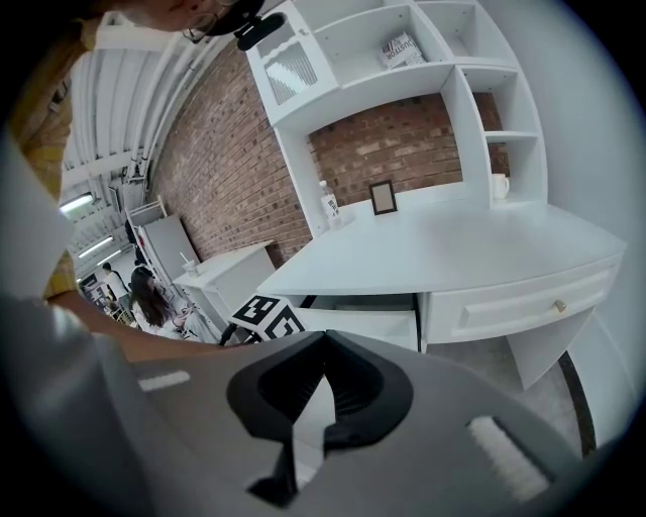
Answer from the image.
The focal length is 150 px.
Quick one: how much further out is the point at (359,187) than the point at (427,242), in inches? Return JSON.
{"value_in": 17.8}

does the camera sit more than 8 inches from the point at (286,117)
Return JSON.
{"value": true}

Checking: how far is the point at (359,187) from the table located at (455,247), in inches? Return JSON.
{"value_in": 24.4}

Does the camera see the point at (358,122) at a greater distance than the table located at (455,247)? Return JSON.
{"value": true}

What's the camera depth reading for the point at (227,243), in inches? Return JSON.
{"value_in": 56.2}

